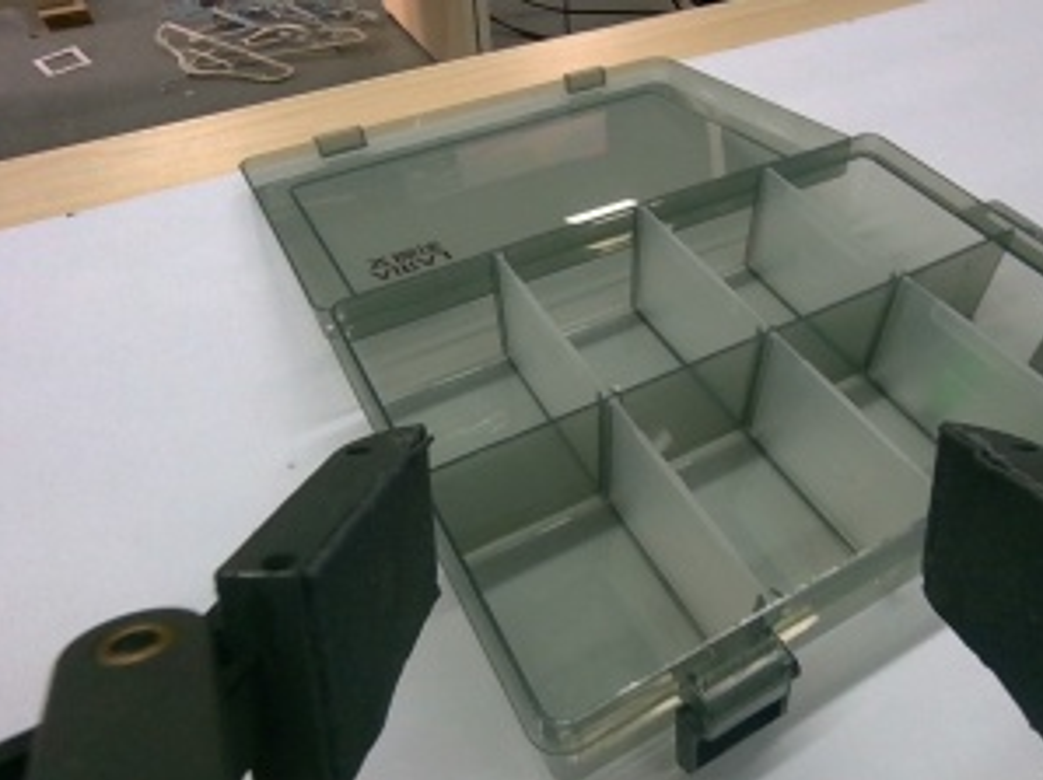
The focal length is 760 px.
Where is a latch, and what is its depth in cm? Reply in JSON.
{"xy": [740, 676], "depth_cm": 14.6}
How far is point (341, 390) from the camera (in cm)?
23.6
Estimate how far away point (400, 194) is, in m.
0.297
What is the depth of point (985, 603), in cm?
8.4
